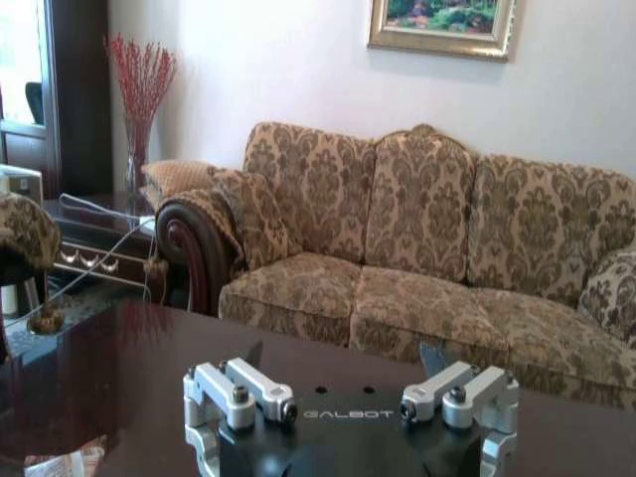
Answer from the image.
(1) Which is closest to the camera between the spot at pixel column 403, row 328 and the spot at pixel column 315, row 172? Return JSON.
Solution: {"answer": "spot at pixel column 403, row 328"}
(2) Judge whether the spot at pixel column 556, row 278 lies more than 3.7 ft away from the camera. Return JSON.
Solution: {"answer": true}
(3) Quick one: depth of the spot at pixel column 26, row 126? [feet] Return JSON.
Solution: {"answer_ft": 6.6}
